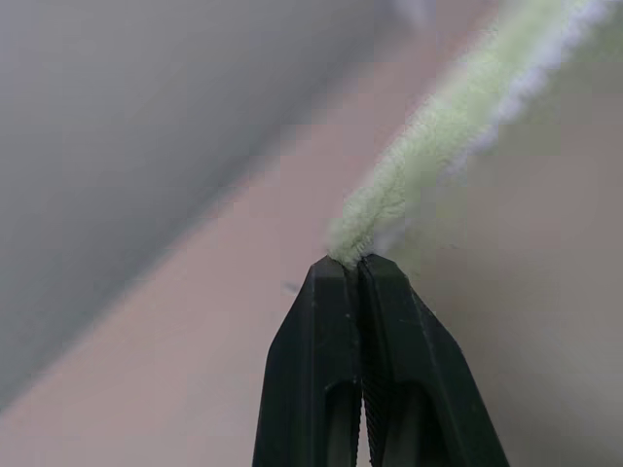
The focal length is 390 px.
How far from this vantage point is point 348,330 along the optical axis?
6.6 centimetres

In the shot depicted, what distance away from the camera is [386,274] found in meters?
0.079

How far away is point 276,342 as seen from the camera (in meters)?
0.069

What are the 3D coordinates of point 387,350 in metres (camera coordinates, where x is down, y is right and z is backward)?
(0.019, 0.013, -0.063)

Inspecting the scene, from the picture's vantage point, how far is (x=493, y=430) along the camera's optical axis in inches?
2.24

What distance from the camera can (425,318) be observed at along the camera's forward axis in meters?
0.071

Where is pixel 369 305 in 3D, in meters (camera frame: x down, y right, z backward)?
(0.013, 0.011, -0.074)

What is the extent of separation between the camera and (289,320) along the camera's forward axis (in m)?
0.074

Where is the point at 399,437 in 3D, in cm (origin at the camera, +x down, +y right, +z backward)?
(3.3, 1.5, -6.3)

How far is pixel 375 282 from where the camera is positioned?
7.6 cm

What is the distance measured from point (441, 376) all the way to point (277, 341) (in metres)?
0.028

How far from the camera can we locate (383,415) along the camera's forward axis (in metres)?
0.064

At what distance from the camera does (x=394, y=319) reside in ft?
0.223
